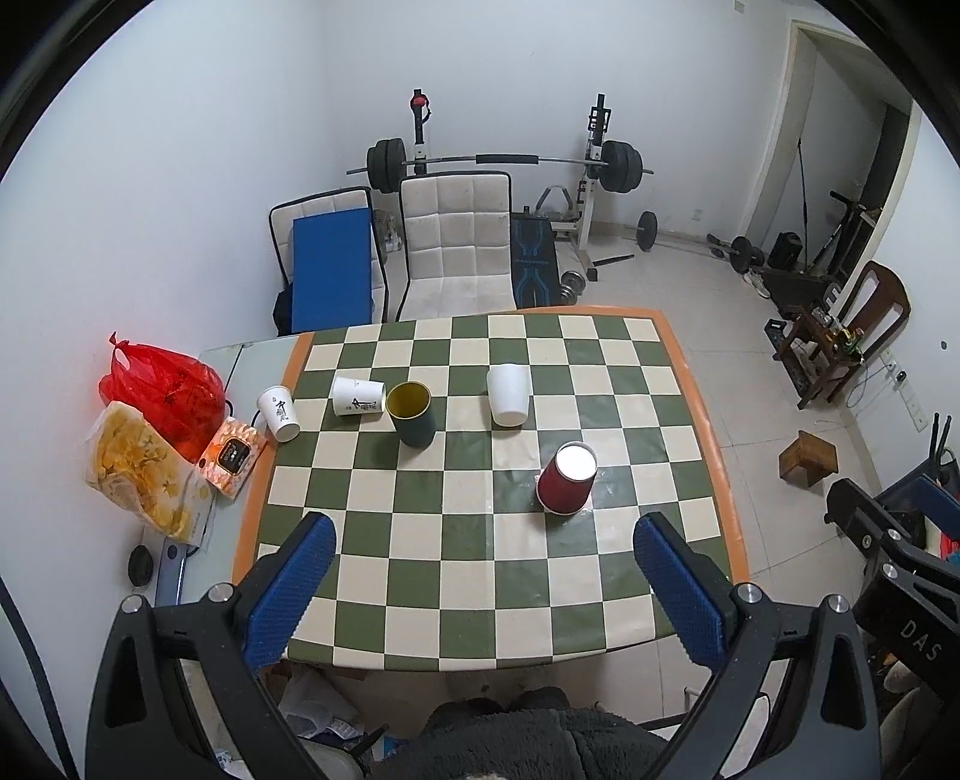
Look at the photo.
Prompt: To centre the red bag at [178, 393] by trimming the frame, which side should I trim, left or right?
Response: right

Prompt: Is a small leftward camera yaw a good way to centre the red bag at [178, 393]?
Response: yes

